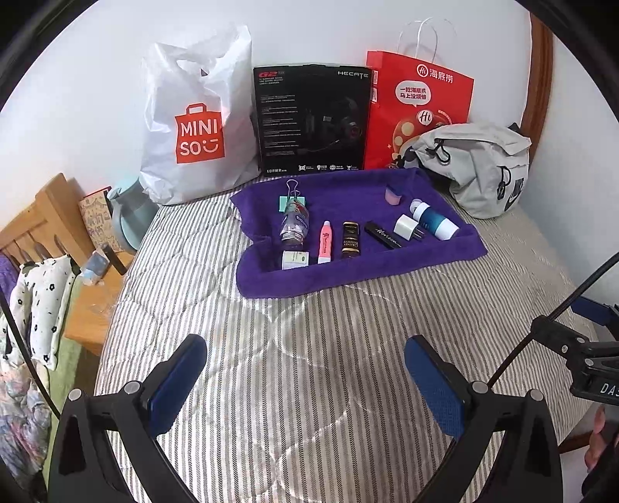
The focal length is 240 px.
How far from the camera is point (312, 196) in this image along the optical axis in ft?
1.328

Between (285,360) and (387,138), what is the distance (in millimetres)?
420

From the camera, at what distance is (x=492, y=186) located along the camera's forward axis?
32.0 centimetres

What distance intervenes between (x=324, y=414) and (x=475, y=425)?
0.582ft

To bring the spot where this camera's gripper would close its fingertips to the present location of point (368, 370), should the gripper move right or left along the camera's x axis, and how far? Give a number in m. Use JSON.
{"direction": "right", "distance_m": 0.064}

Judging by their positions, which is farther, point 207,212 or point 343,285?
point 207,212

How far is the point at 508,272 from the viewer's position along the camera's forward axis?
0.969 ft

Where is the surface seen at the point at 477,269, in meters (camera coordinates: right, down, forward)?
(0.268, 0.002, 0.300)

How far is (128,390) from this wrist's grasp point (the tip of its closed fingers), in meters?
0.096

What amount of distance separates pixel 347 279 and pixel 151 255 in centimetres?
31.4

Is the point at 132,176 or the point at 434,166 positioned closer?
the point at 434,166

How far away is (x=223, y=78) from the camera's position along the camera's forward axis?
27.8 centimetres

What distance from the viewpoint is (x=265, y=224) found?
1.115 ft

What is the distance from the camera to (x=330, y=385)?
0.699 ft

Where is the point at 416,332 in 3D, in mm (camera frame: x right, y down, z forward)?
(127, 74, 246)

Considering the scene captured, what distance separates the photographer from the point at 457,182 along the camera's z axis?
34.6 centimetres

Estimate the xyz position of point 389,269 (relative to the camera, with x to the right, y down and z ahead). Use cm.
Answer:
(10.6, 0.2, 28.8)

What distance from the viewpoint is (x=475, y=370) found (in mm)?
206

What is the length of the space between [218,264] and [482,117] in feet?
2.452

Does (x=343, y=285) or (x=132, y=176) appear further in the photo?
(x=132, y=176)

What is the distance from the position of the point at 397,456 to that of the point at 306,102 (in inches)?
20.25

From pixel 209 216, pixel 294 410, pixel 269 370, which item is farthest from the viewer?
pixel 209 216

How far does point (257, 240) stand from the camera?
0.965 ft

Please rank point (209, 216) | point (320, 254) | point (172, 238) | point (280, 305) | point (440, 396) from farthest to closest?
1. point (209, 216)
2. point (172, 238)
3. point (320, 254)
4. point (280, 305)
5. point (440, 396)

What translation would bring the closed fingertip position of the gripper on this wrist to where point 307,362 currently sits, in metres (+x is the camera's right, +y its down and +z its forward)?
(0.002, 0.062, 0.100)

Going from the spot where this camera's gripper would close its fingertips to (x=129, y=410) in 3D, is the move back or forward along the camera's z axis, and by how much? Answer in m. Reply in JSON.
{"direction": "back", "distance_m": 0.081}

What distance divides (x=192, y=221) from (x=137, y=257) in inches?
4.78
